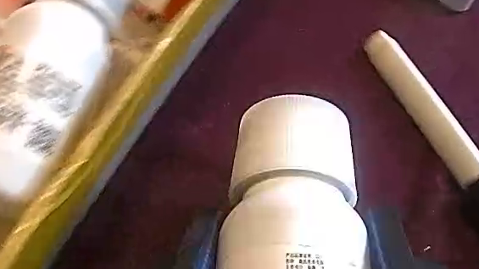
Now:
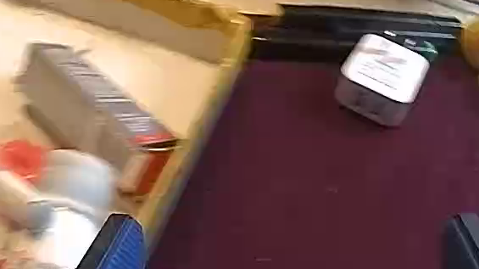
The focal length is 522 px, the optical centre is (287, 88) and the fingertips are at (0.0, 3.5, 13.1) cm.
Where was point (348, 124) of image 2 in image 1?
[413, 2]
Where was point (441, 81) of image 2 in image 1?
out of view
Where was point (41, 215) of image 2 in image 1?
[37, 8]
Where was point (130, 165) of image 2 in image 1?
out of view
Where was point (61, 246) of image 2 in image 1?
[50, 41]
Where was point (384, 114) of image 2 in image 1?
out of view
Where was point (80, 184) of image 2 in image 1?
out of view
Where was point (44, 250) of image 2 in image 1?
[31, 44]
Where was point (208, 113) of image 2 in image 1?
out of view
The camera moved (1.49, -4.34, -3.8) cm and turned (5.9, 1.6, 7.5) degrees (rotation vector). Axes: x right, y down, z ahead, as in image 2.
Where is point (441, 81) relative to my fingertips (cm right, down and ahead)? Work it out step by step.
Same point in image 1: out of view, so can't triangulate
Depth ≈ 32.8 cm
Right of the camera ≈ 10.0 cm
Down from the camera ≈ -0.4 cm
From the fingertips = (right, down, depth) − fingertips = (10.0, -0.4, 32.8) − (0.0, 3.5, 13.1) = (10.0, -3.9, 19.7) cm
Between the fingers? no
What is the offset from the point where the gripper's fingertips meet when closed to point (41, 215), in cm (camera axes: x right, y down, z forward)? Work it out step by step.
Same point in image 1: (37, 8)
Lens distortion: too large to triangulate
Depth ≈ 16.3 cm
Right of the camera ≈ -8.5 cm
Down from the camera ≈ 4.4 cm
From the fingertips = (right, down, depth) − fingertips = (-8.5, 4.4, 16.3) − (0.0, 3.5, 13.1) = (-8.5, 0.9, 3.2) cm
Between the fingers? no
